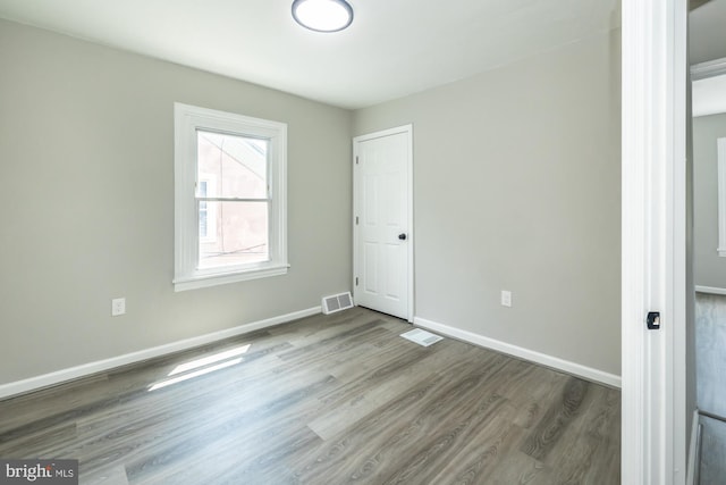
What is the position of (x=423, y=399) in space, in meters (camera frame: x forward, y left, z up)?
(2.18, -0.40, -1.04)

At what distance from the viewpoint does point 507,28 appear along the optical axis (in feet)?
7.49

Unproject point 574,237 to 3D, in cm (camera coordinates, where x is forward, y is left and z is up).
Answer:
(248, -160, 3)

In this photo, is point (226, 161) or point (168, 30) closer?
point (168, 30)

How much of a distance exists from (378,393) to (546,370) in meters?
1.37

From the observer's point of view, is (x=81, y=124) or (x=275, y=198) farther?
(x=275, y=198)

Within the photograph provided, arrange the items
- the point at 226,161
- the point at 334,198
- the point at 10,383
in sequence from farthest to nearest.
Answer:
the point at 334,198, the point at 226,161, the point at 10,383

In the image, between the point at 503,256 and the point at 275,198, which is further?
the point at 275,198

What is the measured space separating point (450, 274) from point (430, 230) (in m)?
0.50

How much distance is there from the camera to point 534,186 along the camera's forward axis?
2.67 metres

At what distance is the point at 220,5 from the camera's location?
203 cm

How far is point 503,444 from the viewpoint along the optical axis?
1.76 meters

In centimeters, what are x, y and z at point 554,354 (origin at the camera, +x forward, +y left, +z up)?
(262, -152, -90)

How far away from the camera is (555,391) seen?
227cm

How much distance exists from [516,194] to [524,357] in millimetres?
1368

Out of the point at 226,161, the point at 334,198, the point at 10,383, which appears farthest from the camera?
the point at 334,198

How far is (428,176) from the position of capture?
3.39 metres

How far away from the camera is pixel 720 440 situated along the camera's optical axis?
177 cm

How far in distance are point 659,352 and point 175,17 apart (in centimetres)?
300

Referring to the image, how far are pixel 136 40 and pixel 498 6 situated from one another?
2.55 meters

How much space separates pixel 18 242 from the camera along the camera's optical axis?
221cm

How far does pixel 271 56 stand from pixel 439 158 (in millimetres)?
1763

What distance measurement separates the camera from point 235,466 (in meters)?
1.61
